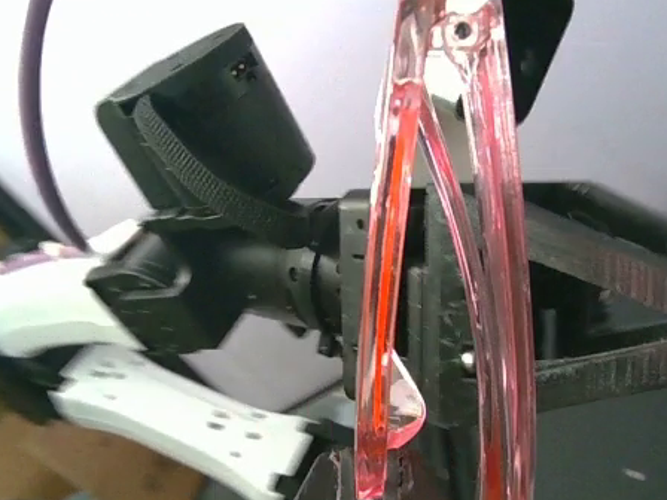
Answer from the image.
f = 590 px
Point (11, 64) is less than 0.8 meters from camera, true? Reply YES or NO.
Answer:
YES
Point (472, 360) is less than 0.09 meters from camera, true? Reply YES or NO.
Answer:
NO
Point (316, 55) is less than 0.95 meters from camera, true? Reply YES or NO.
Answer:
YES
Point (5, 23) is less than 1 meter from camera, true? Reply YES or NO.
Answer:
YES
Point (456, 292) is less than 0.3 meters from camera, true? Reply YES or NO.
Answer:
YES
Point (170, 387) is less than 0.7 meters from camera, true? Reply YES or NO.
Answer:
YES
